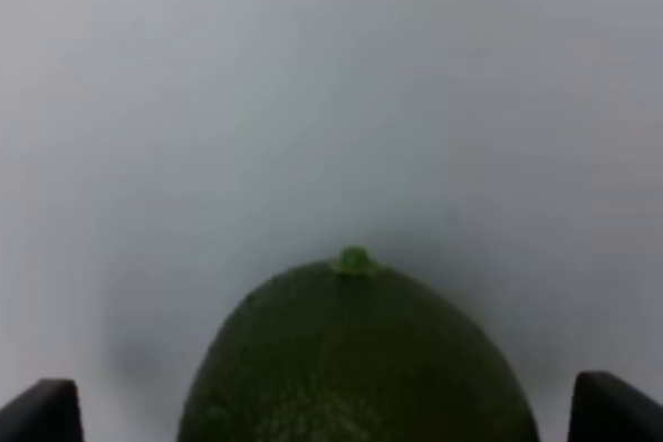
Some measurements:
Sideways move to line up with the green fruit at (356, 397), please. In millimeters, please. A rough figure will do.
right: 3
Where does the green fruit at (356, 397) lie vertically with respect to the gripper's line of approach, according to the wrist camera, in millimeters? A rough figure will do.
up: 20
